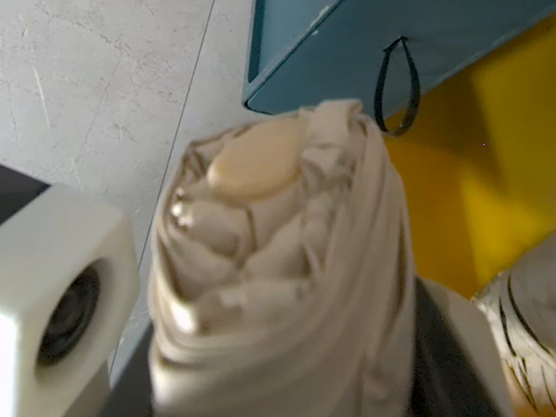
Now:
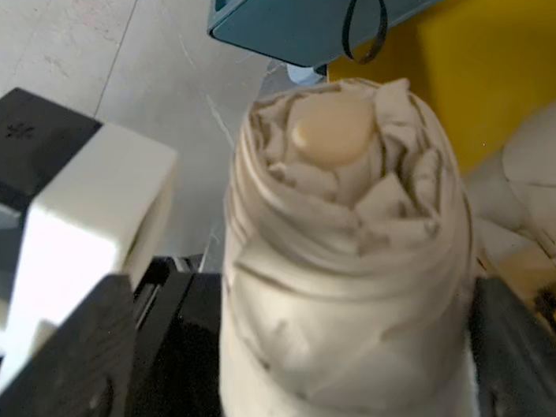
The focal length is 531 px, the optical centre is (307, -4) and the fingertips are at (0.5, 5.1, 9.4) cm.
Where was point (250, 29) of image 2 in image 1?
[282, 99]
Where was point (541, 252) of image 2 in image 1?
out of view
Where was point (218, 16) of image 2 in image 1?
[251, 87]
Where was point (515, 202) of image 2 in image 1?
out of view
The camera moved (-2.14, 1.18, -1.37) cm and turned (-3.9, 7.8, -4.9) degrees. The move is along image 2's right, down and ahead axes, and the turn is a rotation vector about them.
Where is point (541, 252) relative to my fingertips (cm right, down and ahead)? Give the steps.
Same point in image 1: out of view, so can't triangulate
Depth ≈ 21.0 cm
Right of the camera ≈ 9.3 cm
Down from the camera ≈ 9.5 cm
Offset = (right, down, depth) − fingertips = (9.3, 9.5, 21.0) − (0.5, 5.1, 9.4) = (8.8, 4.4, 11.6) cm
Between the fingers? no
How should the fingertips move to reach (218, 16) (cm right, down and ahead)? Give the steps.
Same point in image 1: (251, 87)
Lens distortion: small
Corrected for the turn = (251, 87) rotated by (3.9, -7.8, 4.9) degrees = (171, 44)
Parallax in x = 171 − 218 = -47 px
Pixels from centre = 171 − 307 = -136 px
Depth = (focal length × move right − pixels from centre × move ahead) ÷ parallax = (531 × (-2.14) − (-136) × (-1.37)) ÷ (-47) = (-1136.34 − 186.32) ÷ (-47) = -1322.66 ÷ (-47) = 28.1 cm
Right of the camera = (x − centre x) × depth ÷ focal length = (218 − 307) × 28.1 ÷ 531 = -4.7 cm
Down from the camera = (y − centre y) × depth ÷ focal length = (16 − (-4)) × 28.1 ÷ 531 = 1.1 cm
Offset = (right, down, depth) − fingertips = (-4.7, 1.1, 28.1) − (0.5, 5.1, 9.4) = (-5.2, -4.0, 18.7) cm
Between the fingers? no
